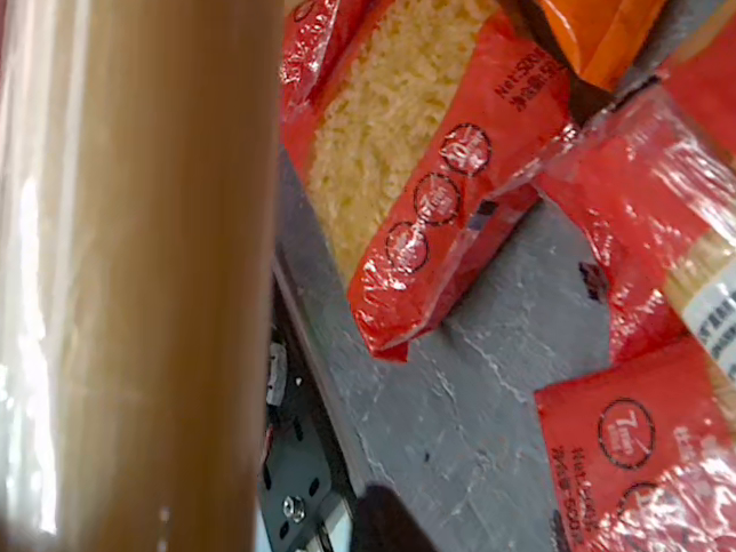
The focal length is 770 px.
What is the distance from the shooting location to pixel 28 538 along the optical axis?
7.8 centimetres

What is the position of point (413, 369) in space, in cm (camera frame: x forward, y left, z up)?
(43.5, -1.7, -4.1)

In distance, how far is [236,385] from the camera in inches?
3.19

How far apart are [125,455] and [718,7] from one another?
321 mm

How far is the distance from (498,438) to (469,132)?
0.125 metres

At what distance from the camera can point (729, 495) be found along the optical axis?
0.276 meters

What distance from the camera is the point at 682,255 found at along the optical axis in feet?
0.852

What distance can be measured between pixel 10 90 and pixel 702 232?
0.217 m

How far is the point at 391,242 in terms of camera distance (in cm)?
38.8

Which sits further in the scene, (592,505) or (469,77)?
(469,77)

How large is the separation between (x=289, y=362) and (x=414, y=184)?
0.590 feet

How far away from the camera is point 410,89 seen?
0.400 meters

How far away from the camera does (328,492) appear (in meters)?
0.457

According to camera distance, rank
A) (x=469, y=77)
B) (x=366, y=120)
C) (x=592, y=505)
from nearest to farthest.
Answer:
1. (x=592, y=505)
2. (x=469, y=77)
3. (x=366, y=120)

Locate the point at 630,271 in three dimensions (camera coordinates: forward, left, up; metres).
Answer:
(0.312, -0.086, 0.005)

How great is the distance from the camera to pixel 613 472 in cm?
30.4

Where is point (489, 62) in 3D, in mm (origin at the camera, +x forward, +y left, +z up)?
(354, -51, 89)

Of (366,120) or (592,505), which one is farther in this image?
(366,120)

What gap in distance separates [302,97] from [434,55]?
0.324 feet

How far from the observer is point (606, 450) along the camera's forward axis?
12.12 inches

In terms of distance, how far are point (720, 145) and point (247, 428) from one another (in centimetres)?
20.5

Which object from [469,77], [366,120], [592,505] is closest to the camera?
[592,505]
